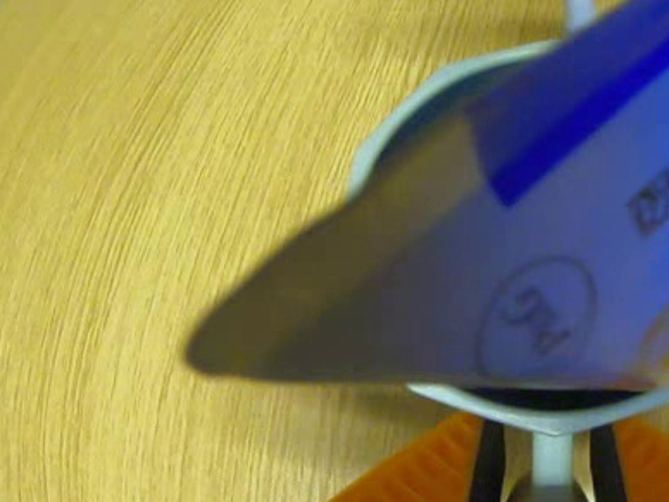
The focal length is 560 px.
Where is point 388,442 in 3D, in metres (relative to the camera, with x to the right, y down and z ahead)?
(0.015, 0.081, 0.198)

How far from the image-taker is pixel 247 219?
247 millimetres

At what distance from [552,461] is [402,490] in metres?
0.035

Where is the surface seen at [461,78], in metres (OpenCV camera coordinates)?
(0.022, -0.036, 0.096)

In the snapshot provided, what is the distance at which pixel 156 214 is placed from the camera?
267 millimetres

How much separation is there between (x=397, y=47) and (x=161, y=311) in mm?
180

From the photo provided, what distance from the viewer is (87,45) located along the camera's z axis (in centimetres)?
34.0

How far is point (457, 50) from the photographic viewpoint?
0.778 feet

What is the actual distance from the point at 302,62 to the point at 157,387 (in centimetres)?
18.8

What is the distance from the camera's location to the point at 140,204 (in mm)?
272

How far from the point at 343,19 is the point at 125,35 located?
16.3 cm

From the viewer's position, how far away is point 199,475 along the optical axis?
0.222 meters

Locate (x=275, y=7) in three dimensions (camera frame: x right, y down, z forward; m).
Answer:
(-0.043, -0.151, 0.287)

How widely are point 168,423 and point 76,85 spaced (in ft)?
0.789

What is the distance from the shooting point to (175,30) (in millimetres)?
310

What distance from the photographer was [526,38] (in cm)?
22.7

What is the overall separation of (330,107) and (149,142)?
0.106m

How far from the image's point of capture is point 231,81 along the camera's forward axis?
27.8cm
